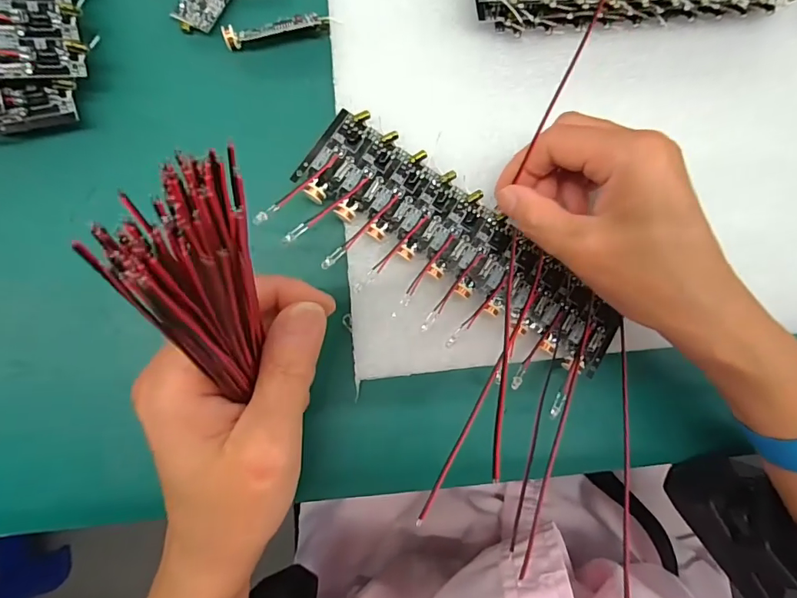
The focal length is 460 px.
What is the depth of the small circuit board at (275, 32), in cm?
21.2
